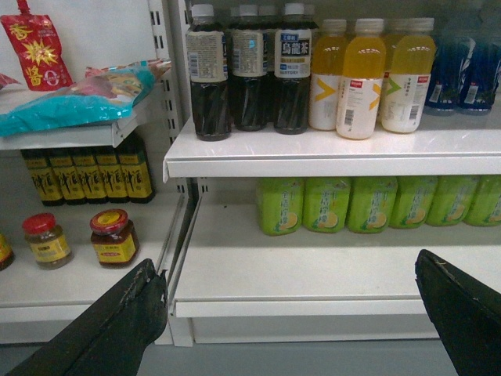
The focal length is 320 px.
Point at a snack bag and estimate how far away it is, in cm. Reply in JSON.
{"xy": [32, 34], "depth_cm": 66.7}
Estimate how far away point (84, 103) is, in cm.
44.5
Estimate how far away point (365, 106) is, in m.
0.514
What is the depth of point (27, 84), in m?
0.728
